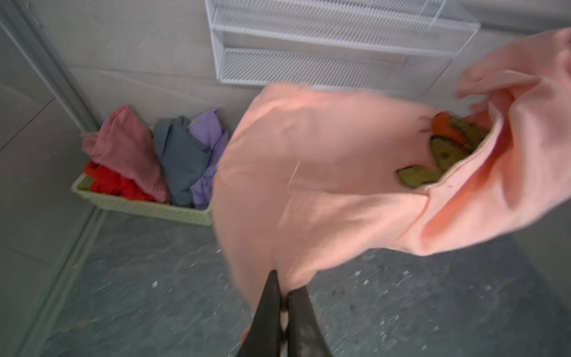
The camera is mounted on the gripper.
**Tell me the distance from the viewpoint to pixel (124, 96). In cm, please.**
50.5 cm, roughly.

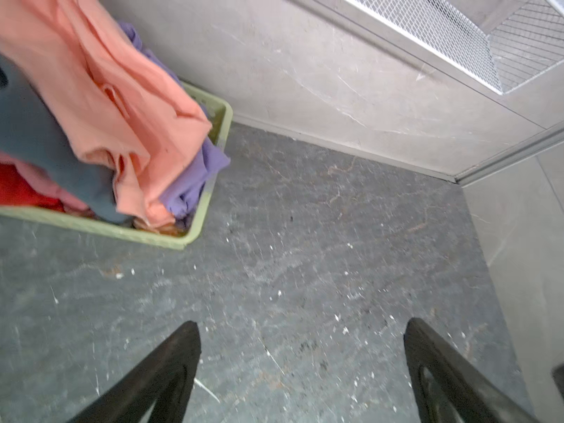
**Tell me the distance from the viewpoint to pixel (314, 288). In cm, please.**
40.7 cm, roughly.

